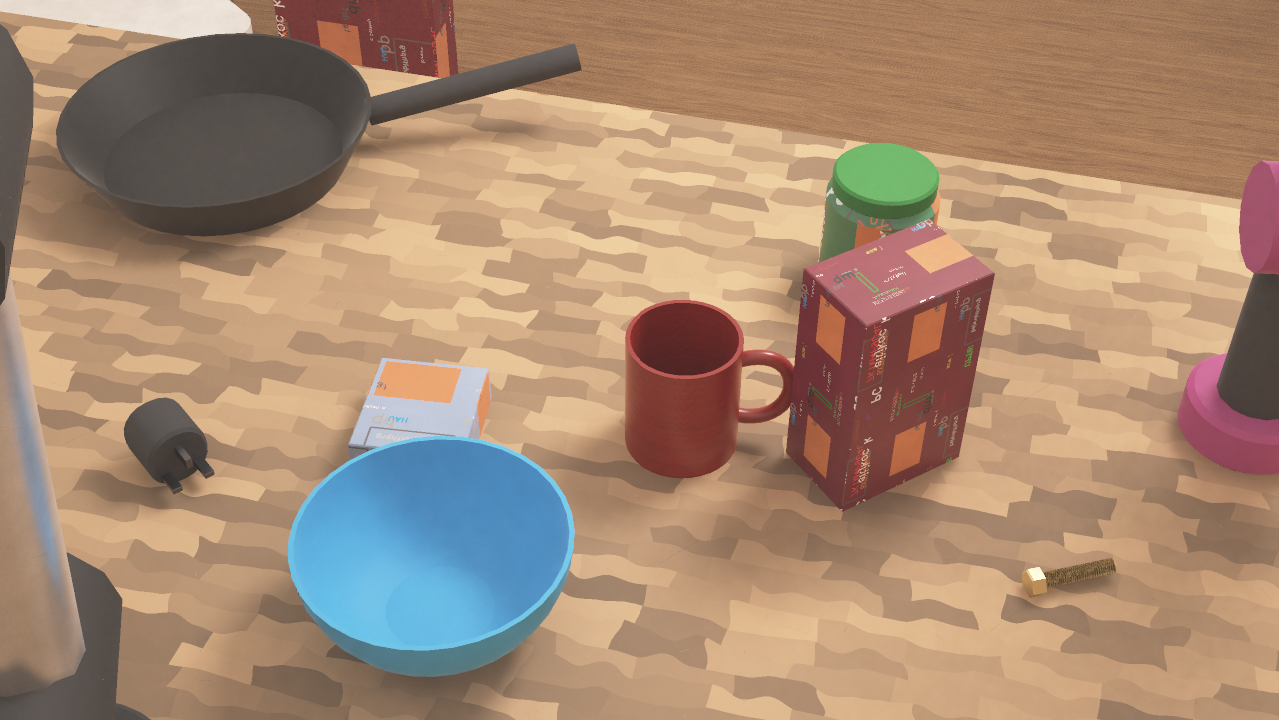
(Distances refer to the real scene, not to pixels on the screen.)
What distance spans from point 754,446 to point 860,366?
0.479 ft

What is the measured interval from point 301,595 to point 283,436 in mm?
207

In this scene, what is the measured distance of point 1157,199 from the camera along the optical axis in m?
1.285

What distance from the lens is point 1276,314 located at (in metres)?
1.001

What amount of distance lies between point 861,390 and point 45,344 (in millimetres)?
574

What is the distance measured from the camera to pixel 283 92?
1.373m

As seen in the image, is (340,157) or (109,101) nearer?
(340,157)

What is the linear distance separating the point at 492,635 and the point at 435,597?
0.109 m

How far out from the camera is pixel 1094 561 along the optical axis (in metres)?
0.997

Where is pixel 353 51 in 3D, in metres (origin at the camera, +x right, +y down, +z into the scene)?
(-0.452, -0.486, 2.606)

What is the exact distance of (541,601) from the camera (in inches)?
35.32

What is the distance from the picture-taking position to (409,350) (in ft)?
3.766

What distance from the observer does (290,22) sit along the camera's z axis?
2.600m

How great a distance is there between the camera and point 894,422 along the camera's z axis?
1.009 meters

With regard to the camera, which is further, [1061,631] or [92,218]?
[92,218]

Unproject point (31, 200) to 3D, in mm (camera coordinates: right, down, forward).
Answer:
(-468, -123, 1272)

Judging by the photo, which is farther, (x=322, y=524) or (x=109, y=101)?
(x=109, y=101)
